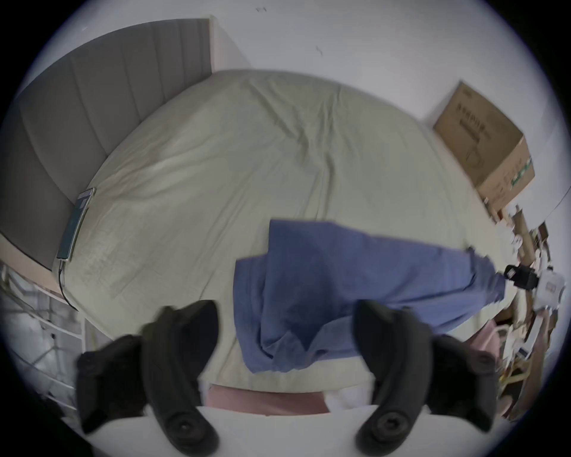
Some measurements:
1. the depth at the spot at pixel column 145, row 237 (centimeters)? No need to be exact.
18 centimeters
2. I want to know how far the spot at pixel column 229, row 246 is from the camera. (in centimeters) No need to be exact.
20 centimeters
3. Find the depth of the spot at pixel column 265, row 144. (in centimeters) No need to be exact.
29 centimeters
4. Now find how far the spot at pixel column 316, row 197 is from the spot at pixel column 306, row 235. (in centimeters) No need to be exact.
7 centimeters
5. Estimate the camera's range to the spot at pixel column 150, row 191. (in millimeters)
213 millimeters
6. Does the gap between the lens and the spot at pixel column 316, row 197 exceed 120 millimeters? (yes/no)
yes
